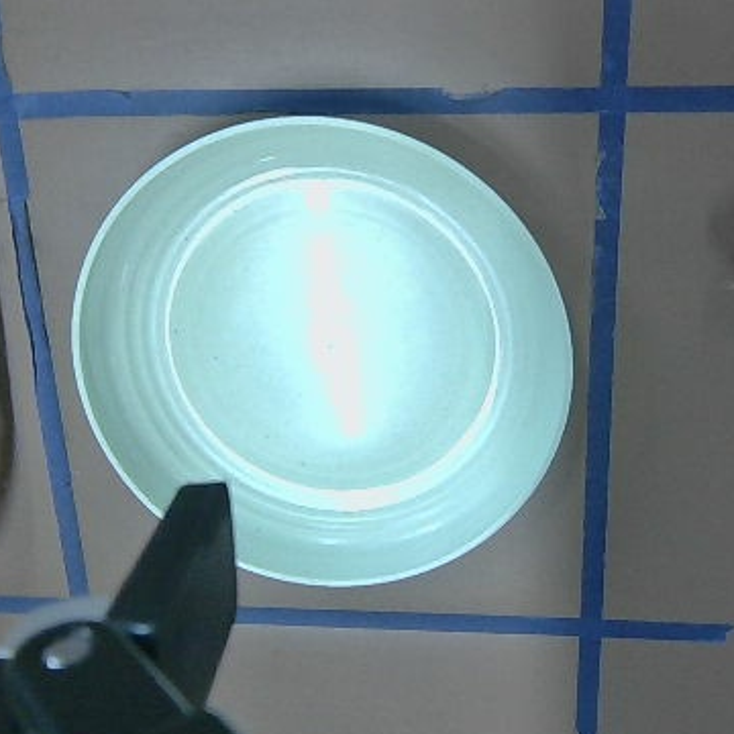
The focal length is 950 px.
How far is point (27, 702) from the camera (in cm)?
9.1
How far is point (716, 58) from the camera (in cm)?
34.6
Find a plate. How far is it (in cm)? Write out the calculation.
Position in the image: (323, 347)
Endpoints: (107, 214), (539, 484)
Size in pixels = sqrt((539 - 107)^2 + (484 - 214)^2) = 509 px
Actual size: about 19.5 cm
Depth = focal length * actual size / size in pixels = 950 * 19.5 / 509 = 36.4 cm
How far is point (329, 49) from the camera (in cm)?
35.6
